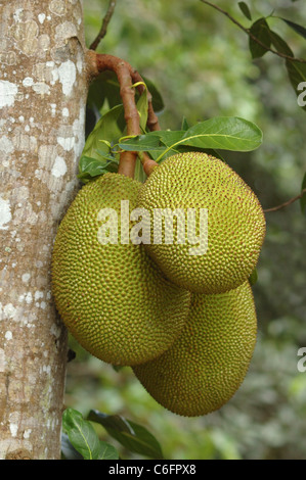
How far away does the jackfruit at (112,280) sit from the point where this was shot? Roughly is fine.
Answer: Approx. 1.5 meters.
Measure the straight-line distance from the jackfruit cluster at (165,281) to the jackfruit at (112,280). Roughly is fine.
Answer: Approx. 0.1 meters.
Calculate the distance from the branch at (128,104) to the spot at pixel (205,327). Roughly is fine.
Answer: Approx. 0.4 meters.
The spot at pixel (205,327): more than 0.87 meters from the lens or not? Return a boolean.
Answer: True
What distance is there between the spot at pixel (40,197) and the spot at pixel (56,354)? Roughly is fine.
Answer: Approx. 0.3 meters.
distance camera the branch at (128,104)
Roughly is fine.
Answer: Approx. 1.7 meters.
